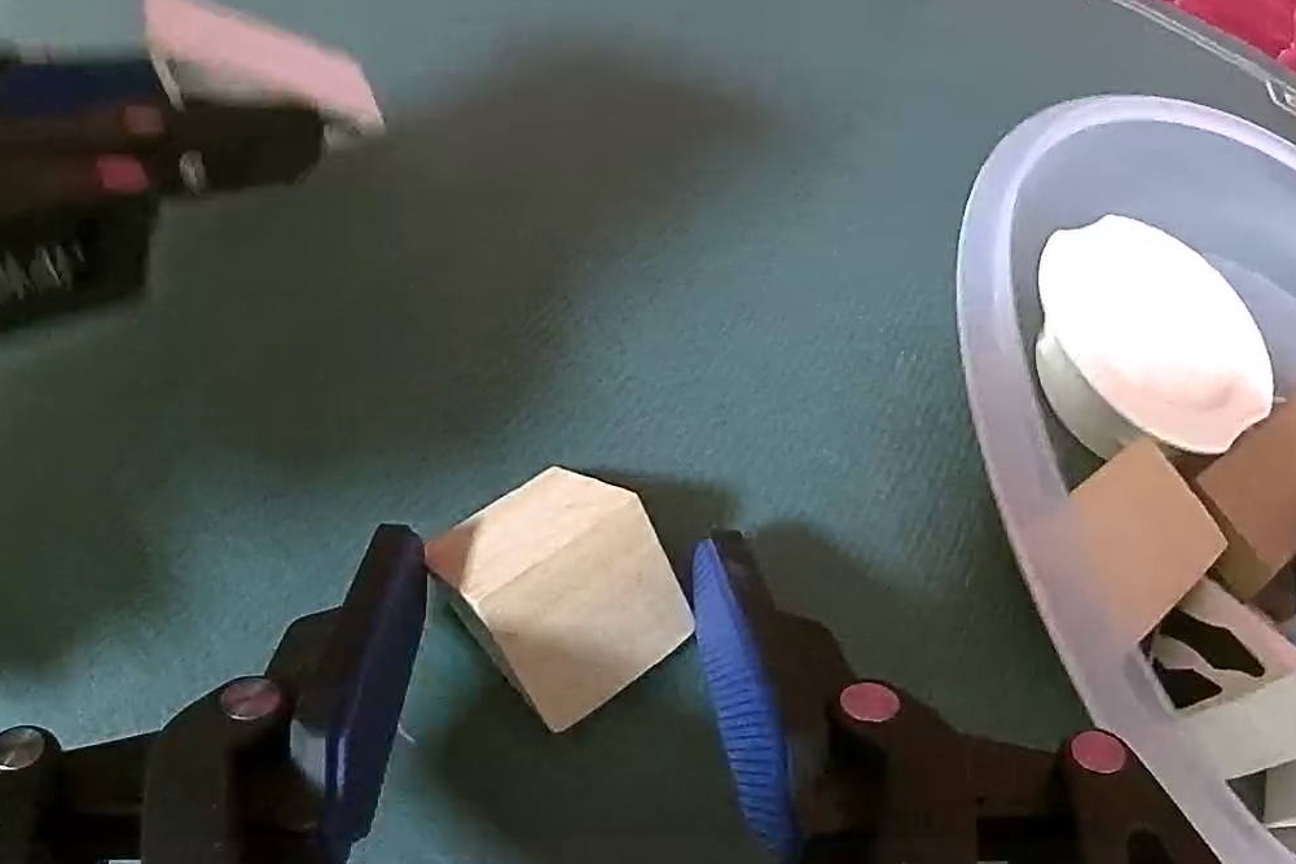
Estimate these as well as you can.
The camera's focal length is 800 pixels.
How wide must the gripper open to fit around the wooden block at (562, 582)?
Options: 47 millimeters | 31 millimeters
31 millimeters
Give the depth of the wooden block at (562, 582) relative to the camera.
Options: 18 millimeters | 34 millimeters | 113 millimeters | 62 millimeters
113 millimeters
What is the distance between the camera and the tan block at (1151, 540)?
Options: 42 millimeters | 26 millimeters | 108 millimeters | 67 millimeters
108 millimeters
